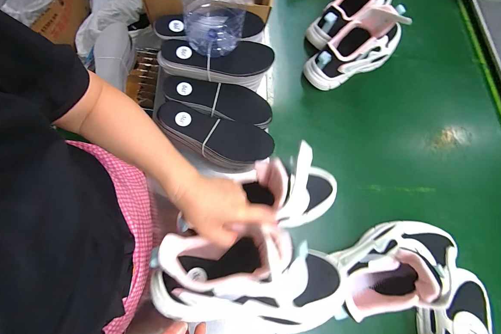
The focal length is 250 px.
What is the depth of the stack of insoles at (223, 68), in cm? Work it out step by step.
Edge pixels: (160, 46), (271, 67)
Physical size across the line of sight ≈ 22.1 cm
Apparent size = √((271 - 160)² + (67 - 46)²) = 113 px
Depth = focal length · physical size / apparent size = 250 · 22.1 / 113 = 48.9 cm
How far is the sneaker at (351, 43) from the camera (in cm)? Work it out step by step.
Edge pixels: (316, 89), (398, 12)
Physical size across the line of sight ≈ 24.5 cm
Apparent size = √((398 - 316)² + (89 - 12)²) = 112 px
Depth = focal length · physical size / apparent size = 250 · 24.5 / 112 = 54.7 cm
